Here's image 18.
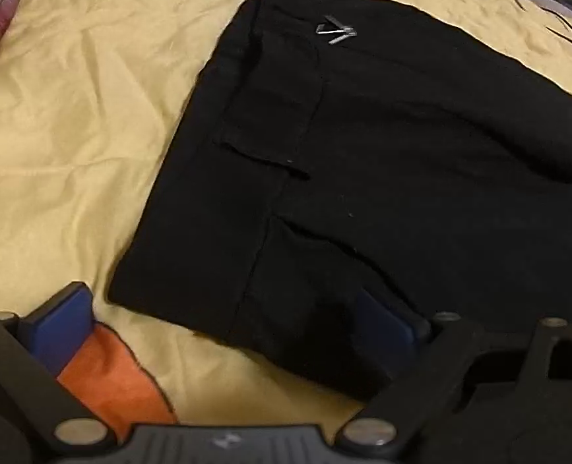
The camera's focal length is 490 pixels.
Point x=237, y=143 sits twenty-one centimetres from the camera.
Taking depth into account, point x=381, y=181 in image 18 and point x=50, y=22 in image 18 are twenty-one centimetres apart.
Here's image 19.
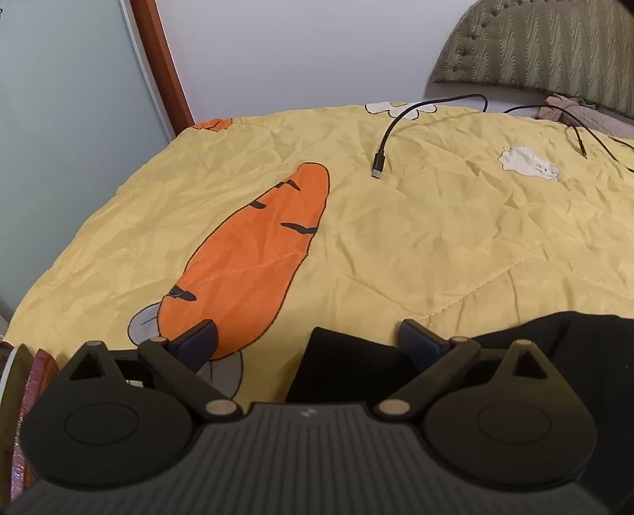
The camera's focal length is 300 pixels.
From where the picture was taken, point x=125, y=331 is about seventeen centimetres away.
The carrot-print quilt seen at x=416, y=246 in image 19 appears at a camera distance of nineteen centimetres.
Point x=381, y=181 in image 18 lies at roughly twenty-three centimetres from the camera.
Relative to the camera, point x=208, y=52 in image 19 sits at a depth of seventy centimetres.
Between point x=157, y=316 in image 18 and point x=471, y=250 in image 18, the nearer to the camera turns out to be point x=157, y=316 in image 18.
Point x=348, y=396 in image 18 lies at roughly sixteen centimetres from the camera.
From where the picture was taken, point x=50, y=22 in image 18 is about twenty-five centimetres away.
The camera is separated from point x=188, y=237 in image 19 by twenty-three centimetres.
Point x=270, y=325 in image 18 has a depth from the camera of sixteen centimetres.
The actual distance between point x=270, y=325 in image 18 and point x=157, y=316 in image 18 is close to four centimetres.
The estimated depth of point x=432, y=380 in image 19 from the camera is seven centimetres.
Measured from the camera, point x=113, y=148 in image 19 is sixty-five centimetres away.
